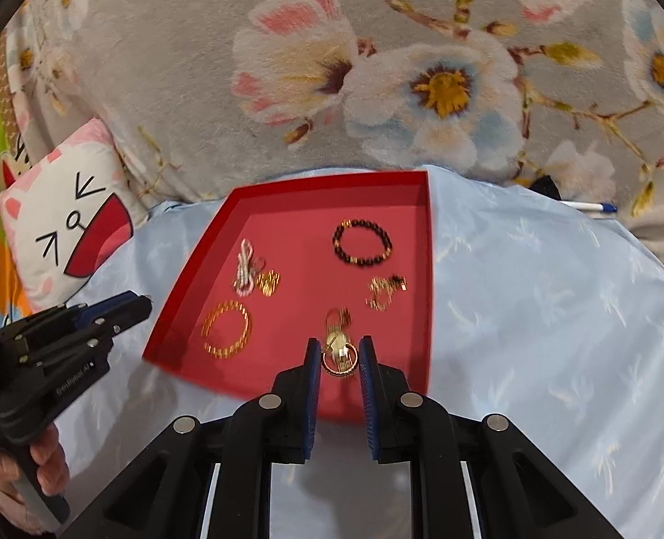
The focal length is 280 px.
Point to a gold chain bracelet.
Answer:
(226, 331)

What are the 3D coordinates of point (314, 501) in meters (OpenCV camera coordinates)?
(-0.014, 0.162, 0.147)

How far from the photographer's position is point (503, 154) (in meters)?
0.290

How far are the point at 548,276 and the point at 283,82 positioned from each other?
365mm

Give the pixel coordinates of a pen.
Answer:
[589,207]

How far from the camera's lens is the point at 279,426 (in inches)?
2.80

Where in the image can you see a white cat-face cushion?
(70, 227)

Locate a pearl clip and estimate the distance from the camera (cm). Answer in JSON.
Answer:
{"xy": [245, 268], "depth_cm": 29.7}

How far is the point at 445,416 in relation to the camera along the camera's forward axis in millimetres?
67

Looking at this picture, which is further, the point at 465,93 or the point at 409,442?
the point at 465,93

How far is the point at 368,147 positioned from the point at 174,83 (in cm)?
30.4

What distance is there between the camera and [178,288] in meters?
0.259

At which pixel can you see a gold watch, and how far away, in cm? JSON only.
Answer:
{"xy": [339, 332], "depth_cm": 22.5}

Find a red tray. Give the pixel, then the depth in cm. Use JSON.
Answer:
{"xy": [229, 200], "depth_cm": 33.5}

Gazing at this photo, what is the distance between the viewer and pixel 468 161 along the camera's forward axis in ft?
1.042

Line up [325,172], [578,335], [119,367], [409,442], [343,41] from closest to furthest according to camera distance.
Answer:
[409,442] < [578,335] < [343,41] < [119,367] < [325,172]

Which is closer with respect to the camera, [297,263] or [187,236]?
[297,263]

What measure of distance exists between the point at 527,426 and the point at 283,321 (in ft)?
0.757

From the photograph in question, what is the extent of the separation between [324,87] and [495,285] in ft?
0.944

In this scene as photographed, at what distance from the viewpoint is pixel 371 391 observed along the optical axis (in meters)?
0.086

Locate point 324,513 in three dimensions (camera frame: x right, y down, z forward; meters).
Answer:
(-0.006, 0.167, 0.139)

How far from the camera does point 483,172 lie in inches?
12.78

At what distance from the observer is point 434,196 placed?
30.3 centimetres
